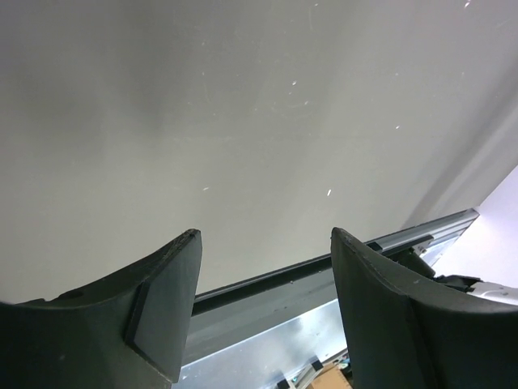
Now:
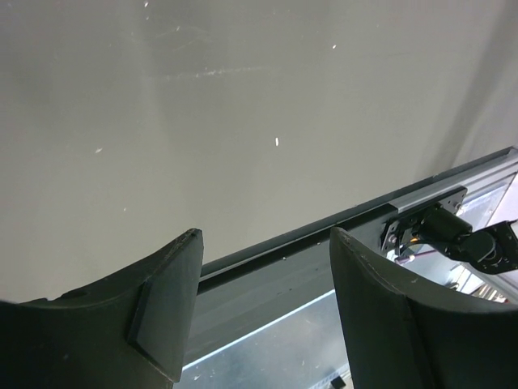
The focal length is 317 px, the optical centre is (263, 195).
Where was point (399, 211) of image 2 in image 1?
[383, 250]
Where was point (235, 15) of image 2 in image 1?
[344, 99]
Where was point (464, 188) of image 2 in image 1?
[432, 237]
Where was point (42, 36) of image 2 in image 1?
[211, 99]
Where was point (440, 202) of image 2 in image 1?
[413, 247]
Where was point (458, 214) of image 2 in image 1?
[421, 256]
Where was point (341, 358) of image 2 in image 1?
[293, 364]
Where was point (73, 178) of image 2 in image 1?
[175, 209]
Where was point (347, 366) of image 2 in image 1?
[294, 371]
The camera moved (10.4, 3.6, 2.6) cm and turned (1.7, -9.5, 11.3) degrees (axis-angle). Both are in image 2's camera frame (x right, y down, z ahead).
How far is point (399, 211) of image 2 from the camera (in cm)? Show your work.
Same point in image 1: (383, 250)
Lens distortion: small
With the camera's turn undone = (383, 250) rotated by (-1.7, 9.5, -11.3) degrees = (459, 232)
Shift in x = 459 - 399 = 60 px
Pixels from centre = 459 - 263 = 196 px
Depth = (focal length × move right - pixels from centre × move ahead) / shift = (317 × 10.4 - 196 × 2.6) / 60 = (3296.8 - 509.6) / 60 = 2787.2 / 60 = 46.5 cm
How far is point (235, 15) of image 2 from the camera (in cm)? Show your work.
Same point in image 1: (344, 99)
Lens distortion: small
With the camera's turn undone = (344, 99) rotated by (-1.7, 9.5, -11.3) degrees = (381, 84)
Shift in x = 381 - 235 = 146 px
Pixels from centre = 381 - 263 = 118 px
Depth = (focal length × move right - pixels from centre × move ahead) / shift = (317 × 10.4 - 118 × 2.6) / 146 = (3296.8 - 306.8) / 146 = 2990 / 146 = 20.5 cm
